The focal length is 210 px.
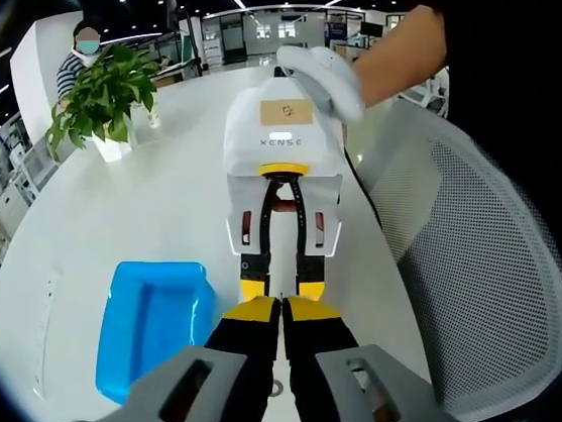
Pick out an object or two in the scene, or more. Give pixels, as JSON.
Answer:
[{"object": "grey mesh chair", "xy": [477, 261]}, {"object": "person", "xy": [85, 48]}]

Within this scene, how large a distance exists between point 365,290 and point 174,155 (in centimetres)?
48.0

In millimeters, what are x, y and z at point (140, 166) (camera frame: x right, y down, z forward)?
(-354, -109, 445)

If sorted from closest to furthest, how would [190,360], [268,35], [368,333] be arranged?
[190,360]
[368,333]
[268,35]

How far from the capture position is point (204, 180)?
14.84 inches

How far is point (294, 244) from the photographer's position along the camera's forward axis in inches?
10.61

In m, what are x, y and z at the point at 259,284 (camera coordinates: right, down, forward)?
(-0.017, 0.058, 0.162)

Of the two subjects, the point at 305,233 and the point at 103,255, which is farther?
the point at 103,255

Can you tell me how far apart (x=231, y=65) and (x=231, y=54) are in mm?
411

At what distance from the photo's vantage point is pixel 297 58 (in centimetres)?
9.0

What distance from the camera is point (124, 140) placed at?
42.0 cm

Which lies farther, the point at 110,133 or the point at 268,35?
the point at 268,35

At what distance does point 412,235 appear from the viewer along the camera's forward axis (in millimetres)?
251

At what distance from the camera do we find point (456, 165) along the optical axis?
19.1cm

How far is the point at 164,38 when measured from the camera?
341.7cm

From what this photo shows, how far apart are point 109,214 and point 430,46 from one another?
0.586 metres

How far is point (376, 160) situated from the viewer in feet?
1.091

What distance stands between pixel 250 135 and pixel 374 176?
0.302 metres
